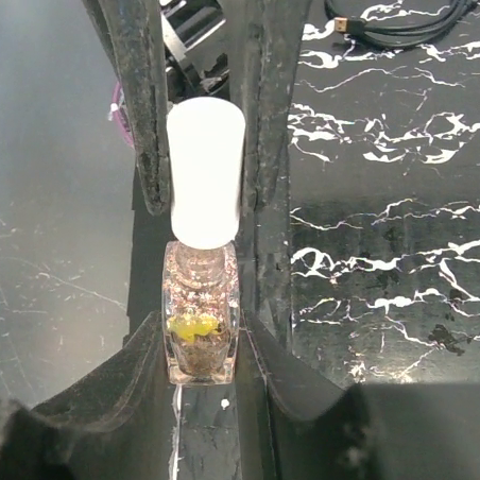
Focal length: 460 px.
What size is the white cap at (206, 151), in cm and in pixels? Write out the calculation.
Physical size ≈ 3.4 cm
Edges: (206, 98), (206, 249)
Apparent size = 249 − 98 = 151 px
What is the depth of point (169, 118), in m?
0.09
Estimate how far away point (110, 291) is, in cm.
43.6
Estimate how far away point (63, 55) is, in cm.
54.0
